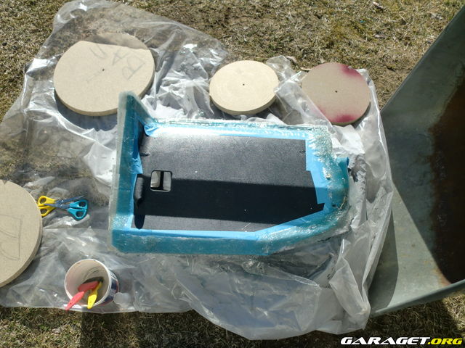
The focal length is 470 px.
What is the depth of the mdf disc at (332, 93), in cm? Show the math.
Endpoints: (315, 66), (361, 118)
Real span ≈ 21.7 cm
Span in the image = √((361 − 315)² + (118 − 66)²) = 69 px
Distance from the camera = focal length × real span / span in the image = 470 × 21.7 / 69 = 147.8 cm
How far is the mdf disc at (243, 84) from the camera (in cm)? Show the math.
Endpoints: (208, 86), (278, 86)
Real span ≈ 22.2 cm
Span in the image = 278 − 208 = 70 px
Distance from the camera = focal length × real span / span in the image = 470 × 22.2 / 70 = 149.1 cm
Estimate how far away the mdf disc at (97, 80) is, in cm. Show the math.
Endpoints: (53, 74), (154, 74)
Real span ≈ 33.1 cm
Span in the image = 154 − 53 = 101 px
Distance from the camera = focal length × real span / span in the image = 470 × 33.1 / 101 = 154.0 cm
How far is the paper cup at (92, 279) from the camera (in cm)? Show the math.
Endpoints: (63, 284), (119, 284)
Real span ≈ 13.8 cm
Span in the image = 119 − 63 = 56 px
Distance from the camera = focal length × real span / span in the image = 470 × 13.8 / 56 = 115.8 cm
